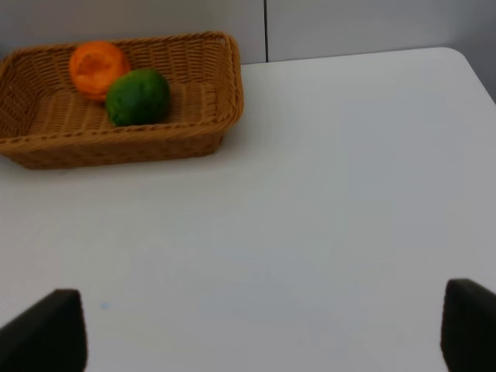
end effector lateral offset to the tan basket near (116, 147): left 14.3 cm
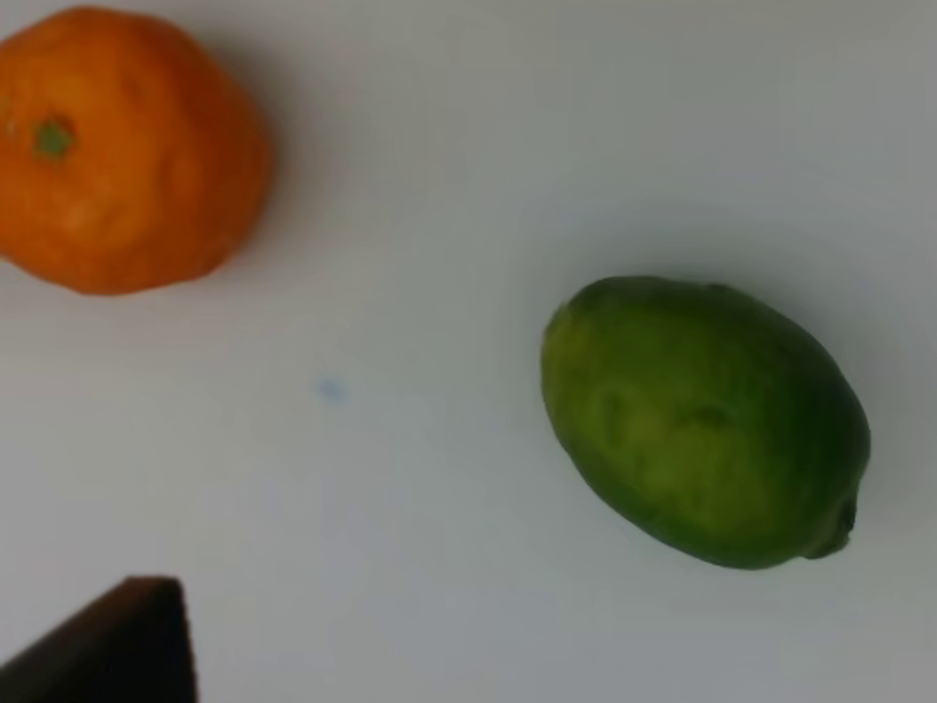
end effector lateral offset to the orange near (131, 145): left 10.0 cm
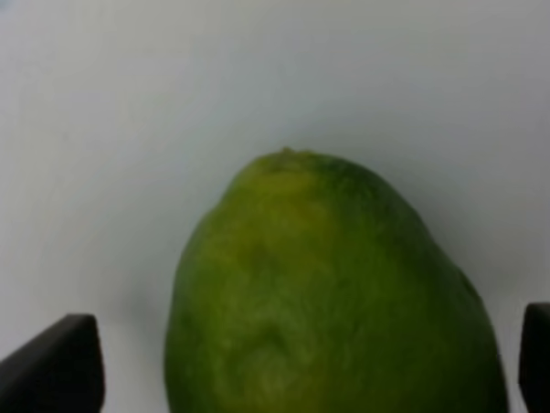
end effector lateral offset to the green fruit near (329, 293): right 0.1 cm
